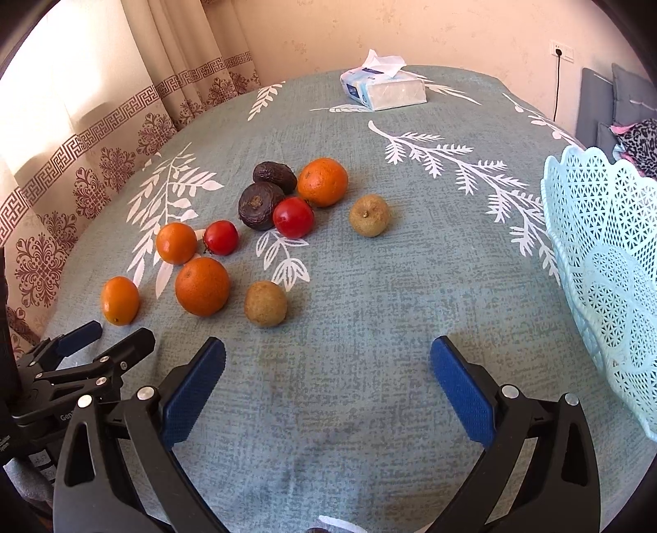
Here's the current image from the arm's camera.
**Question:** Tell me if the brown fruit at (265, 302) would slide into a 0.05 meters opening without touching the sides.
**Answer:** Yes.

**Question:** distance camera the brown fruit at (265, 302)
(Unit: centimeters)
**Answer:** Approx. 13 centimeters.

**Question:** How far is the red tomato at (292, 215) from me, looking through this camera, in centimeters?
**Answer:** Approx. 17 centimeters.

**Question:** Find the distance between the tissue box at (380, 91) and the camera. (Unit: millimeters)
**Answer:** Approx. 277 millimeters.

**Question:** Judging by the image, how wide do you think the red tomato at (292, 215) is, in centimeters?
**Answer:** Approx. 3 centimeters.

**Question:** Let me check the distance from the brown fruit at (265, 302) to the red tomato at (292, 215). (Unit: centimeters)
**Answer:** Approx. 7 centimeters.

